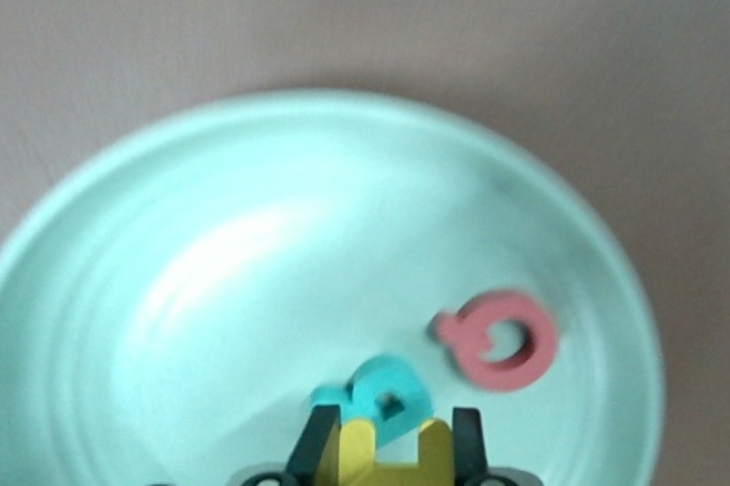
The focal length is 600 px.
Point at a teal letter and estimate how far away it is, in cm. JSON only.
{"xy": [384, 394], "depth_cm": 19.1}
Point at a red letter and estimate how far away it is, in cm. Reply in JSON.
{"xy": [498, 340], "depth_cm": 19.3}
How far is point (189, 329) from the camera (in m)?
0.184
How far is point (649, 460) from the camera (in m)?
0.183
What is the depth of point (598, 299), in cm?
17.7
